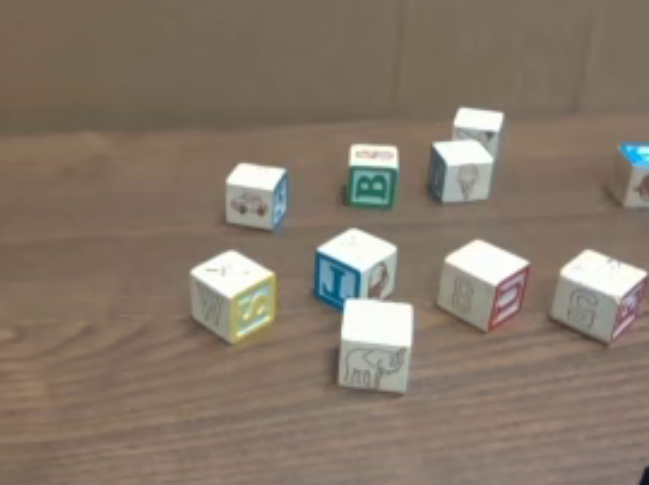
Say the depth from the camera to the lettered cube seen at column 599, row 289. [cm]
36.5 centimetres
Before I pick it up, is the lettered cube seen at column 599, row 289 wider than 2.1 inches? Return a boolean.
false
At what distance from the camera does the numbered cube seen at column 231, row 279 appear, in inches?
15.0 inches
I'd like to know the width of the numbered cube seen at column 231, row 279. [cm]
4.5 centimetres
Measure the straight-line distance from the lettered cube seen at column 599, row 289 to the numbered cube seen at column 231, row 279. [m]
0.173 metres
